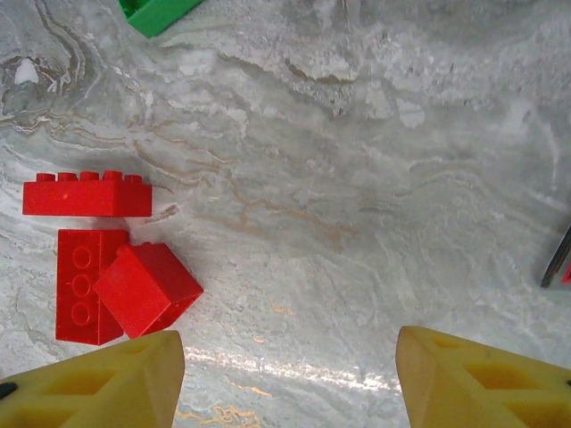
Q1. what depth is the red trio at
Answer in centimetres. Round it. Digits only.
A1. 18

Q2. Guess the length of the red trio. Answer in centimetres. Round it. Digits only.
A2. 7

